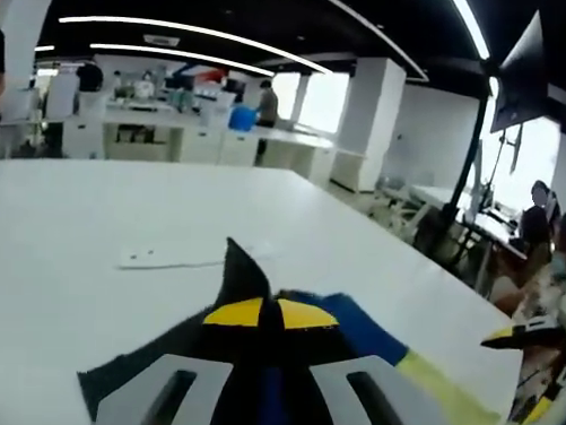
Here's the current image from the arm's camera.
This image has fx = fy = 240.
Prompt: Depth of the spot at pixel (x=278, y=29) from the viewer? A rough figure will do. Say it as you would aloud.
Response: Three hundred seventy-one centimetres

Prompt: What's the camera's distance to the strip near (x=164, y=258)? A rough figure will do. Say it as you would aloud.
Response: Thirty-seven centimetres

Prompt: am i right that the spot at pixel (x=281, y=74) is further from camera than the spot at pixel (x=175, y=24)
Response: Yes

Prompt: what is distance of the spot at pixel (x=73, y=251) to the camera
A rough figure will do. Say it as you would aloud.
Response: Twenty-nine centimetres

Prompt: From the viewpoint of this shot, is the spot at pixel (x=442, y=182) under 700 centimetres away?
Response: Yes

